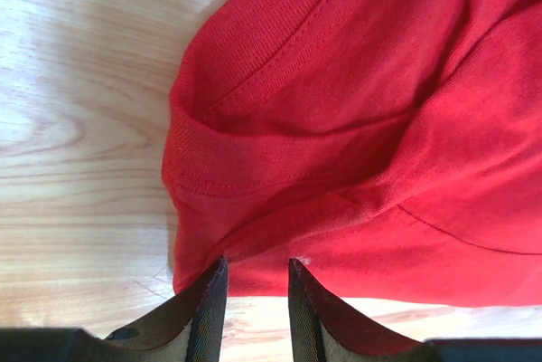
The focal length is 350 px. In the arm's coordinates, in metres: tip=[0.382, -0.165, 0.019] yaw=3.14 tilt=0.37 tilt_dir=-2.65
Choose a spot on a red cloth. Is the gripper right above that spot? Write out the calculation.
Red cloth: at (358, 137)
Where the gripper would land: (253, 261)
Gap right in the image ≈ 0.041 m
Gap up in the image ≈ 0.052 m
Image right, in the arm's axes = (cos(yaw), sin(yaw)) = (cos(3.14), sin(3.14)) = (-1.000, 0.002)
Image up, in the arm's axes = (-sin(yaw), cos(yaw)) = (-0.002, -1.000)
Move = gap right * image right + gap up * image up = 0.041 * (-1.000, 0.002) + 0.052 * (-0.002, -1.000) = (-0.041, -0.052) m
New position = tip + move = (0.382, -0.165) + (-0.041, -0.052) = (0.341, -0.217) m
Distance to move = sqrt((-0.041)^2 + (-0.052)^2) = 0.066 m
Lined up (within 0.02 m)? 0.066 >= 0.02, so no
